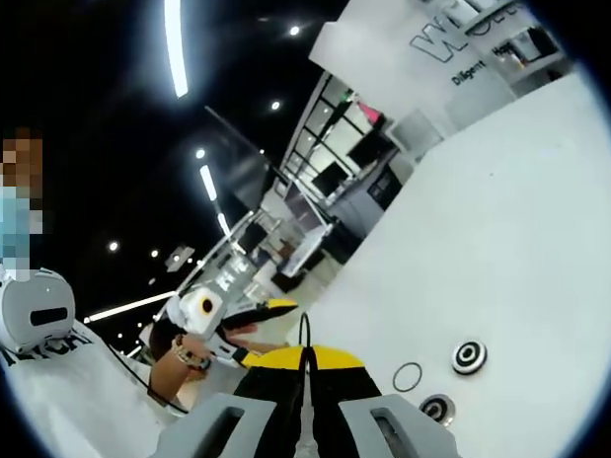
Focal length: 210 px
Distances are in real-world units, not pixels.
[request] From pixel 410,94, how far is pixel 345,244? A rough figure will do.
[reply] 2.1 m
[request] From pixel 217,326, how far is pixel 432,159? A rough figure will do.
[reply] 1.0 m
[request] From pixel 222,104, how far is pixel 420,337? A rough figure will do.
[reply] 3.2 m
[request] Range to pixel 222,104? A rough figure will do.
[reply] 2.4 m
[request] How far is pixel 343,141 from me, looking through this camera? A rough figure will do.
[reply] 3.7 m
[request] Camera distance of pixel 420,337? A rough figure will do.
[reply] 0.2 m
